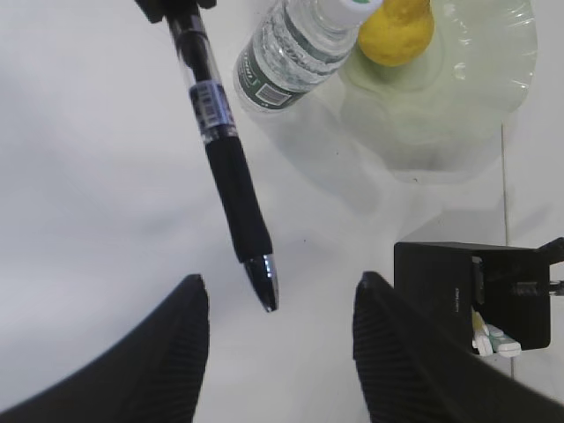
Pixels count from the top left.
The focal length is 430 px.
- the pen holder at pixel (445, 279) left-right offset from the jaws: Right by 133 mm.
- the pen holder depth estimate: 342 mm.
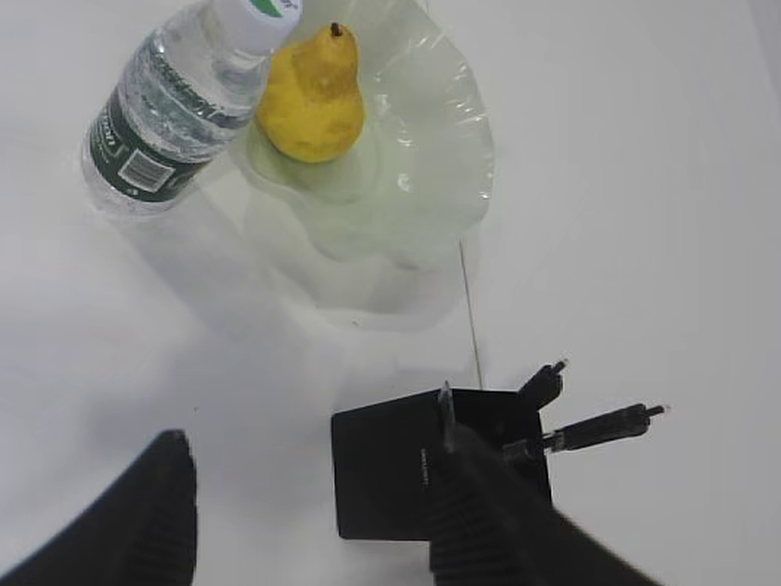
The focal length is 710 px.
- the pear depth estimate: 441 mm.
